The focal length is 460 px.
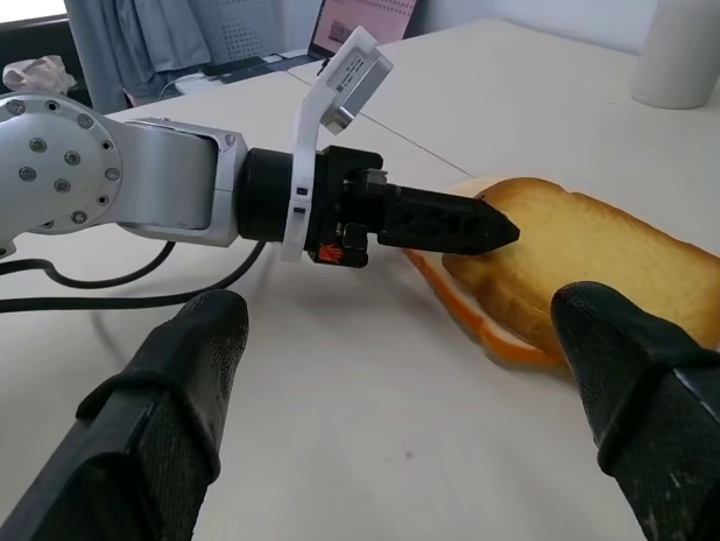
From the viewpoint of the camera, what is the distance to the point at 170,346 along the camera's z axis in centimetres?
7.3

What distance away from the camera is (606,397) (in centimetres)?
8.1

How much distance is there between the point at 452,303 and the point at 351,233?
7.4 centimetres

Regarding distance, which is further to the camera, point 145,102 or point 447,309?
point 145,102

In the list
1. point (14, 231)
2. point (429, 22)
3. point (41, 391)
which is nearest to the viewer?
point (14, 231)

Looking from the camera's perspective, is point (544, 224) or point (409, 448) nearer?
point (409, 448)

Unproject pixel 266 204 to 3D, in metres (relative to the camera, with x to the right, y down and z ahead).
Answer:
(-0.047, -0.033, 0.233)

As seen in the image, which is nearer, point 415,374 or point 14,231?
point 14,231

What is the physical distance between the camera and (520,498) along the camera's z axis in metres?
0.190

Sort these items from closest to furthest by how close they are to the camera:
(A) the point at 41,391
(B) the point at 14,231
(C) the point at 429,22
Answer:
(B) the point at 14,231 < (A) the point at 41,391 < (C) the point at 429,22

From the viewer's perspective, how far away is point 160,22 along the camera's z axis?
1086 mm

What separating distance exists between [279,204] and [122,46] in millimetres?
1101

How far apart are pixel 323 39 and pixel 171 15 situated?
15.16 inches

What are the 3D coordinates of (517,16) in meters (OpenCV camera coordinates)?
(0.266, -0.428, 0.770)

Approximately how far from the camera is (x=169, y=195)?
21.8 centimetres

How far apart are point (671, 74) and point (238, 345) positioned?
1.828ft

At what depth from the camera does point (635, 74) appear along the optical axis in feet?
1.654

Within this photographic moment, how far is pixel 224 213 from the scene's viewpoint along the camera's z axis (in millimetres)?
228

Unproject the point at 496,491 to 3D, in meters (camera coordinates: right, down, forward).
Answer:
(0.058, 0.093, 0.193)

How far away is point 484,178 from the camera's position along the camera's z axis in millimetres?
371

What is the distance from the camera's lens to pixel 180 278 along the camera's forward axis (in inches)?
11.78

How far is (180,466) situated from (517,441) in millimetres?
182

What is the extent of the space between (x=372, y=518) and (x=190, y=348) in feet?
0.480
